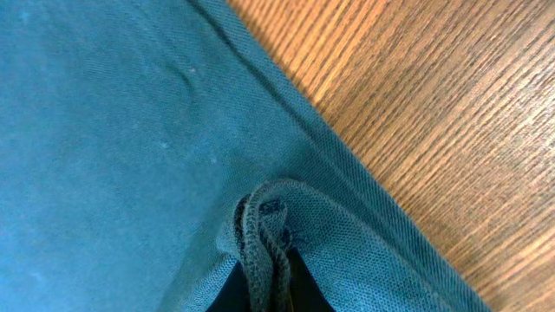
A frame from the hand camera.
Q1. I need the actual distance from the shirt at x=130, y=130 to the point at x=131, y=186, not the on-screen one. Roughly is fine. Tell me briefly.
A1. Roughly 1 in in a straight line.

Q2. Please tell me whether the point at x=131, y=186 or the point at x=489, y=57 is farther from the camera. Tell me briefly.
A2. the point at x=131, y=186

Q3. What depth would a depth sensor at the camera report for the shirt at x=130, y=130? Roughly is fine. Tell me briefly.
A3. 5 in, roughly.

